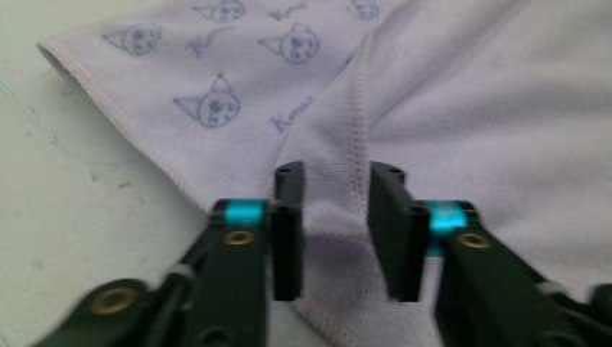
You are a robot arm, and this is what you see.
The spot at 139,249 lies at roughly 122 mm from the camera.
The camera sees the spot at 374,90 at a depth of 144 mm.
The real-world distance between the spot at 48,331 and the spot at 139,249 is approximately 38 mm.
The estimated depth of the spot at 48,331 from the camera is 108 mm.
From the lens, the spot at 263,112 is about 144 mm away.
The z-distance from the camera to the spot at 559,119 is 153 mm.
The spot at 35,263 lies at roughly 118 mm from the camera.
